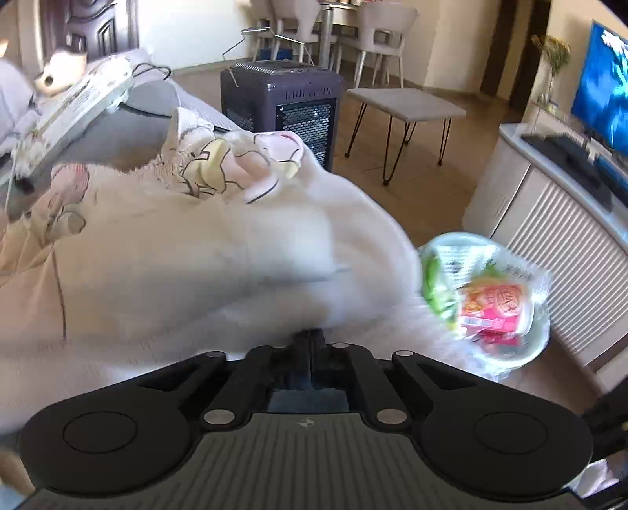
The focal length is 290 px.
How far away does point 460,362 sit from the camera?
18.3 centimetres

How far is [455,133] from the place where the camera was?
162.3 centimetres

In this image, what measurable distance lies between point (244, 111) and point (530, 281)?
70.9 centimetres

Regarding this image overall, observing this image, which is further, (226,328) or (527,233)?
(527,233)

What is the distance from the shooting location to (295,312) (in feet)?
0.422

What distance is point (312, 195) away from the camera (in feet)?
0.633

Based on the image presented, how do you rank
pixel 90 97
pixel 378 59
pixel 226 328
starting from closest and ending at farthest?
pixel 226 328 → pixel 90 97 → pixel 378 59

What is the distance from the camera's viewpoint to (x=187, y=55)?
2.307 meters

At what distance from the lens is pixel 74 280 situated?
0.260 feet

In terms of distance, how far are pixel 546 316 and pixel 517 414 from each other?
1.552 feet

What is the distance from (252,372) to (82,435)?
2.01 inches

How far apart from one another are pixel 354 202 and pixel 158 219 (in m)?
0.123

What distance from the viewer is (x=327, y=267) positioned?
0.129 metres

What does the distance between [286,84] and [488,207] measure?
50.9 cm

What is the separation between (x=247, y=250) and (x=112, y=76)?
0.311 m

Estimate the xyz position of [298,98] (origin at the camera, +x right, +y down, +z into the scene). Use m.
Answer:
(-0.014, -0.385, 0.615)

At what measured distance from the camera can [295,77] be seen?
57.9 cm

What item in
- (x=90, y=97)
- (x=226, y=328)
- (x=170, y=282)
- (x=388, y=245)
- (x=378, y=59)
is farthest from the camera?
(x=378, y=59)

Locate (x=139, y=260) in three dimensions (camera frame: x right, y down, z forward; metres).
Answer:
(-0.057, 0.000, 0.090)

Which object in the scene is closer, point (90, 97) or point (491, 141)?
point (90, 97)

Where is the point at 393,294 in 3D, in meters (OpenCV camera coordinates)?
(0.052, 0.019, 0.167)

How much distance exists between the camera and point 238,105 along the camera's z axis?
65.8 cm

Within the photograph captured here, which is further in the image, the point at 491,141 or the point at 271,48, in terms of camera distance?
the point at 271,48
